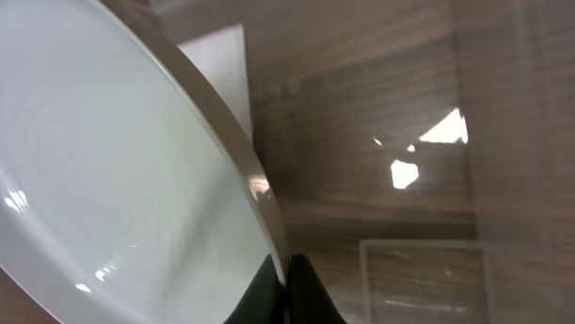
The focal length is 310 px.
Find the distance between the surface at (347, 36) and the surface at (450, 13). [centimetres] Tell me briefly. Answer: roughly 6.2 cm
Is the surface at (347, 36) more remote from the camera than the surface at (97, 258)? Answer: yes
Compute the depth of the surface at (274, 124) in camera coordinates. [centimetres] Answer in a sentence. Answer: The depth is 23.2 cm.
What distance separates the surface at (442, 251) from the camera? [centimetres] Answer in a sentence. Answer: The camera is 18.3 cm from the surface at (442, 251).
distance from camera to the surface at (450, 13)? [centimetres] Tell me briefly. Answer: 18.2 cm or so.
What is the Euclidean distance between the surface at (425, 125) and the surface at (544, 148)? [centimetres] Tell me briefly. Answer: Approximately 6.0 cm.
In this picture, how far from the camera is the surface at (425, 125)? [centimetres] Tell me briefly. Answer: 18.7 cm or so.
Looking at this photo, what's the depth of the surface at (544, 148)? [centimetres] Answer in a sentence. Answer: I'd estimate 16.3 cm.
